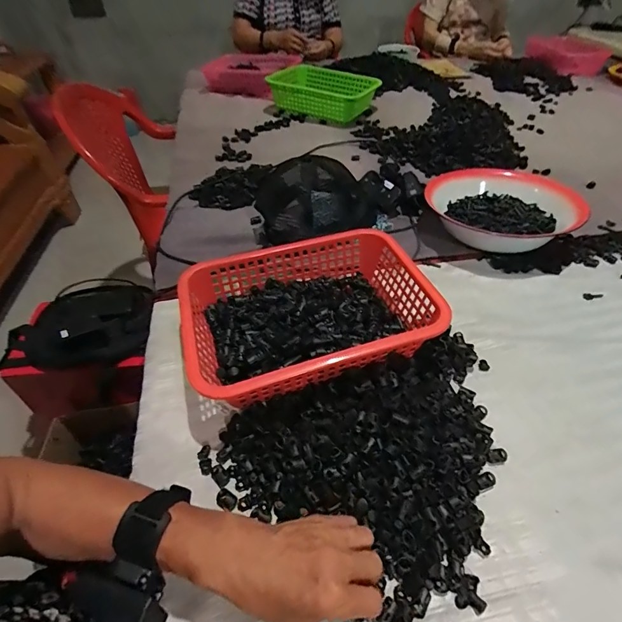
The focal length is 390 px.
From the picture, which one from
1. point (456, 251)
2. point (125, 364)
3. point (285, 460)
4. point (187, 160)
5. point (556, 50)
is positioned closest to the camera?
point (285, 460)

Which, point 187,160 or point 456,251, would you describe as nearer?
point 456,251

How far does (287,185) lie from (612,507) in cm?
62.5

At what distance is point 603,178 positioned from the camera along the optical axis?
0.855 m

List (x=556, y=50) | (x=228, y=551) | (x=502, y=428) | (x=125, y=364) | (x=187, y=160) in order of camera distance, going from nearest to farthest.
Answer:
(x=228, y=551) < (x=502, y=428) < (x=125, y=364) < (x=187, y=160) < (x=556, y=50)

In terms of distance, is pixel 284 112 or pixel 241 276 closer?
pixel 241 276

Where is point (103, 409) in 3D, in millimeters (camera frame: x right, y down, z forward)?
(-437, 207, 818)

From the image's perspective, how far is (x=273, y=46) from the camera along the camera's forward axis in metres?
1.573

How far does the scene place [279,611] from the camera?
0.257m

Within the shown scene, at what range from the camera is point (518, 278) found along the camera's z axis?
61.9cm

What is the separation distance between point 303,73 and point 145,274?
833 millimetres

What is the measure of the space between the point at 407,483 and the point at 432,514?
0.033 meters

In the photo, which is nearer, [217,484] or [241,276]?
[217,484]

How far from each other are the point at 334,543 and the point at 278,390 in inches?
7.16

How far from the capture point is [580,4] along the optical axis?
206.0 centimetres

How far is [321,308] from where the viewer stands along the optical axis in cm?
51.5

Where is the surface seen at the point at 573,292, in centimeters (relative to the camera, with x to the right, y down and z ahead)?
(40.4, -2.8, 59.5)

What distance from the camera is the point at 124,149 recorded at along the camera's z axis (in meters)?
1.051

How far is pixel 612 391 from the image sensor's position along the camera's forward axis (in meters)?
0.476

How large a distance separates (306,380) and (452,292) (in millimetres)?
291

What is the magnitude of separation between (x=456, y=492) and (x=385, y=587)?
4.17 inches

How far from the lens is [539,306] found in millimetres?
578

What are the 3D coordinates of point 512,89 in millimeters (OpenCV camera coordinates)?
(664, -729, 1278)
